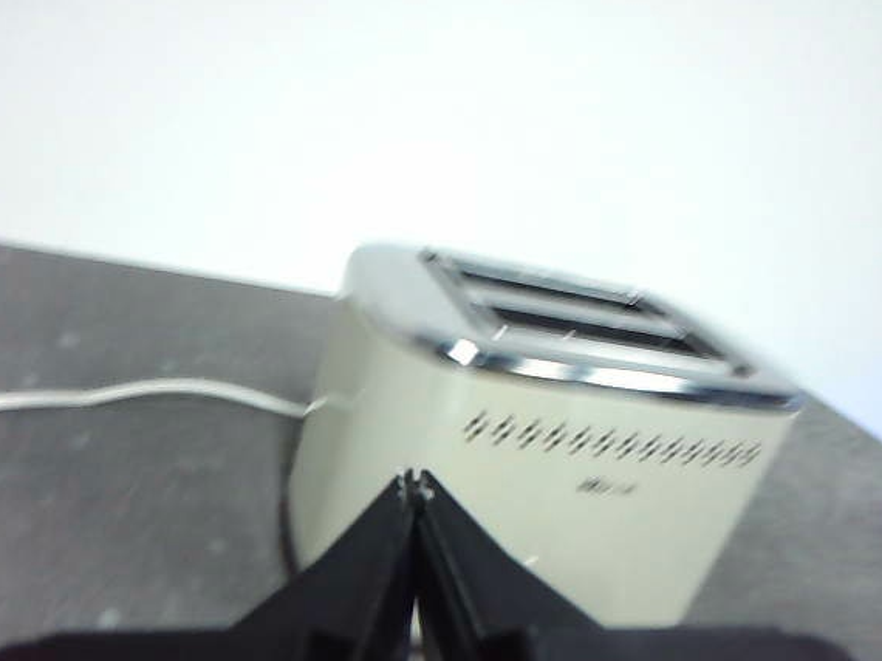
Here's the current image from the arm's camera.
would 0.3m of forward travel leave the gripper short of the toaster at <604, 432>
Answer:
No.
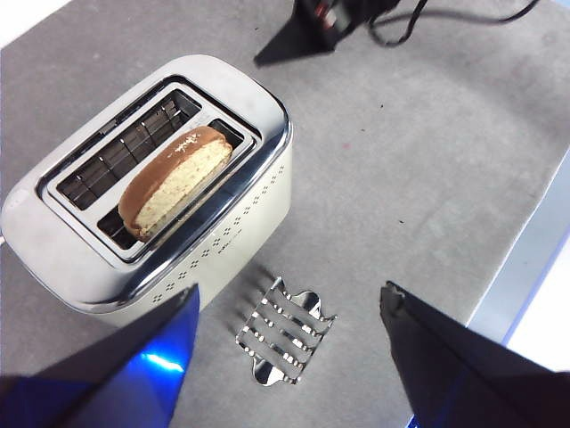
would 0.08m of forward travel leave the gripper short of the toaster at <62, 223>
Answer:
Yes.
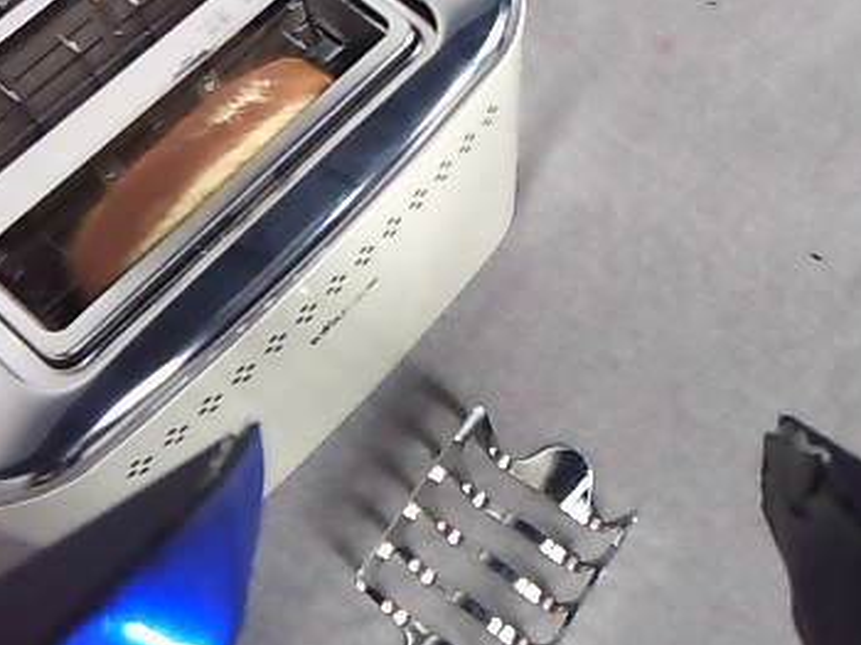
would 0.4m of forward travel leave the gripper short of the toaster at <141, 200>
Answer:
No.
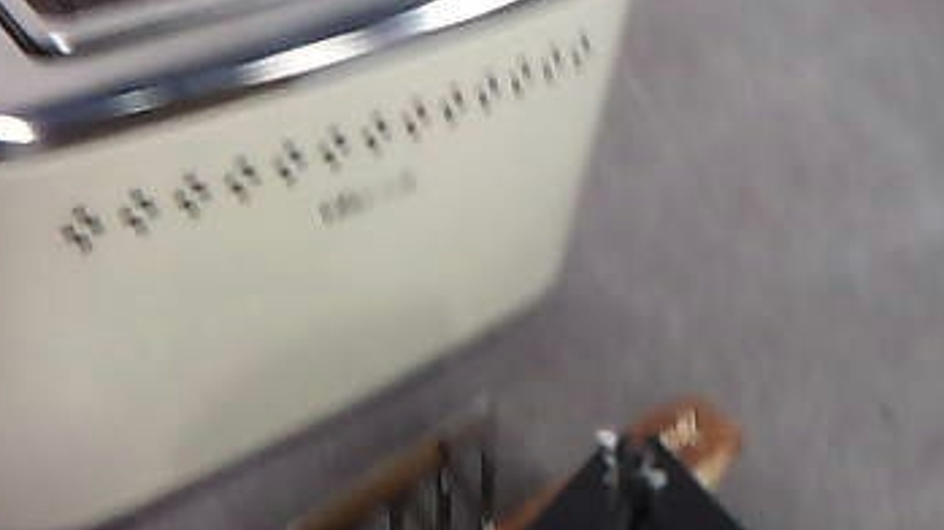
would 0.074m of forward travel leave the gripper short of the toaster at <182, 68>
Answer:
Yes.
